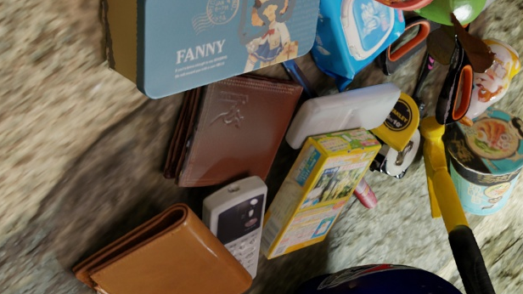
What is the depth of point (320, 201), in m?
0.759
